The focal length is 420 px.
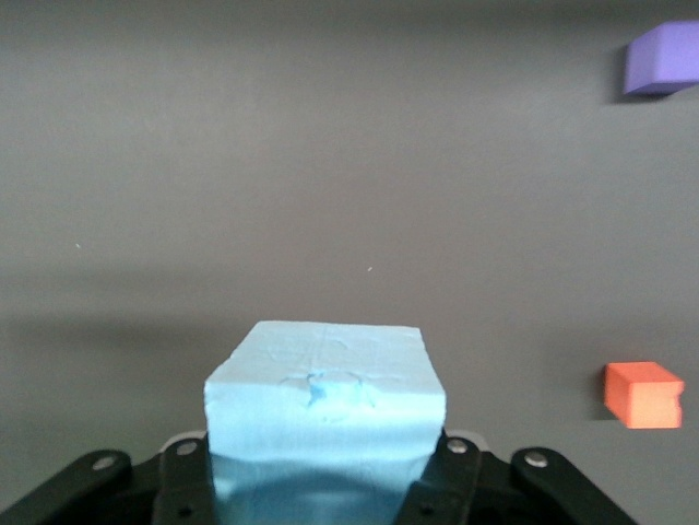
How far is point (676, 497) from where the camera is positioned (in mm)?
603

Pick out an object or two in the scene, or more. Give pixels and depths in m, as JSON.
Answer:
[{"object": "blue block", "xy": [324, 410], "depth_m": 0.098}]

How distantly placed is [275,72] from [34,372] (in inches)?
22.52

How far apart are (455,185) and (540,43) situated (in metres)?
0.20

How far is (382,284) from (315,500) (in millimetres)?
480

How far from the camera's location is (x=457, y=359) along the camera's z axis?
590 millimetres

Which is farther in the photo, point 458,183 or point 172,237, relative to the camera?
point 172,237

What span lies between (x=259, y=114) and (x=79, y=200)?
285 mm

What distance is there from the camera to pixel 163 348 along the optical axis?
2.023 feet

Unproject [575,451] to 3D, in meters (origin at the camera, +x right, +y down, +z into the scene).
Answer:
(0.320, 0.268, 0.601)

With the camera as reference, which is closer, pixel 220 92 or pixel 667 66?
pixel 667 66

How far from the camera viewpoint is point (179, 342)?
61.4 centimetres

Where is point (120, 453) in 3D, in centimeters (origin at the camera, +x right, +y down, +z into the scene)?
(-6.2, 5.1, 11.2)

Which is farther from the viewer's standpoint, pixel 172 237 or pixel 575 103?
pixel 172 237

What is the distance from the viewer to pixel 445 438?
0.12 metres

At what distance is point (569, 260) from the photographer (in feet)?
1.83

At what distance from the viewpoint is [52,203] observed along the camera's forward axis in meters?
0.59

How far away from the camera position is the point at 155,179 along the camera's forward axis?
576mm
